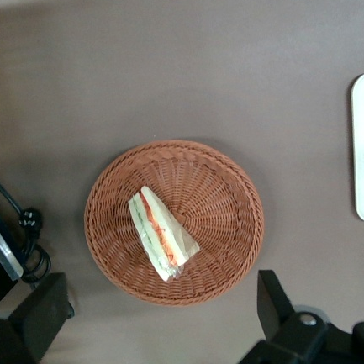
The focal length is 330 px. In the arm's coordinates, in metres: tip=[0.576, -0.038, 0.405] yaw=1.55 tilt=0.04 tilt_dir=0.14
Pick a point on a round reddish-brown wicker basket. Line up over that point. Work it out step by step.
Round reddish-brown wicker basket: pixel (219, 204)
Where the gripper would land: (194, 154)
Offset right in the picture ≈ 0.042 m
Offset up in the picture ≈ -0.097 m
Picture right, in the arm's axes = (cos(yaw), sin(yaw)) = (cos(1.55), sin(1.55)) = (0.021, 1.000)
Picture up, in the arm's axes = (-sin(yaw), cos(yaw)) = (-1.000, 0.021)
Move = offset right × picture right + offset up × picture up = 0.042 × (0.021, 1.000) + (-0.097) × (-1.000, 0.021) = (0.098, 0.040) m
Goal = tip + move = (0.576, -0.038) + (0.098, 0.040) = (0.674, 0.002) m
Length of the move = √(0.098² + 0.040²) = 0.106 m
Lined up already (within 0.02 m)? 0.106 ≥ 0.02, so no
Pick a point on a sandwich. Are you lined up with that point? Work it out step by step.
Sandwich: pixel (161, 234)
Where the gripper would land: (194, 154)
Offset right in the picture ≈ -0.052 m
Offset up in the picture ≈ -0.118 m
Picture right, in the arm's axes = (cos(yaw), sin(yaw)) = (cos(1.55), sin(1.55)) = (0.021, 1.000)
Picture up, in the arm's axes = (-sin(yaw), cos(yaw)) = (-1.000, 0.021)
Move = offset right × picture right + offset up × picture up = -0.052 × (0.021, 1.000) + (-0.118) × (-1.000, 0.021) = (0.117, -0.054) m
Goal = tip + move = (0.576, -0.038) + (0.117, -0.054) = (0.693, -0.092) m
Length of the move = √(0.117² + (-0.054)²) = 0.129 m
Lined up (within 0.02 m)? 0.129 ≥ 0.02, so no
